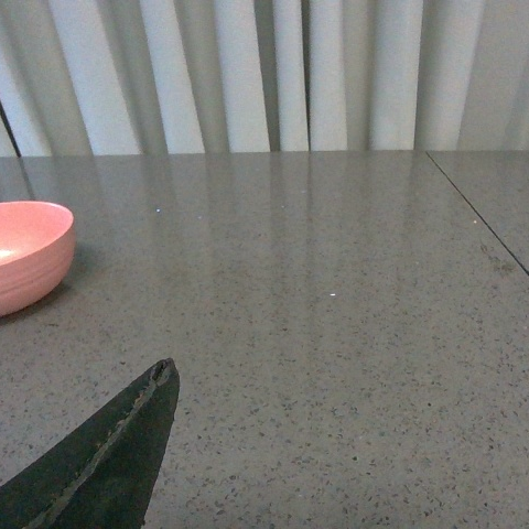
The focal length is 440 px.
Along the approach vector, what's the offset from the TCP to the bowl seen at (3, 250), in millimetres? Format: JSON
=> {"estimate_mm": 261}
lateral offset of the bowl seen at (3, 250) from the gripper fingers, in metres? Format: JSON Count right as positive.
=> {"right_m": -0.274}
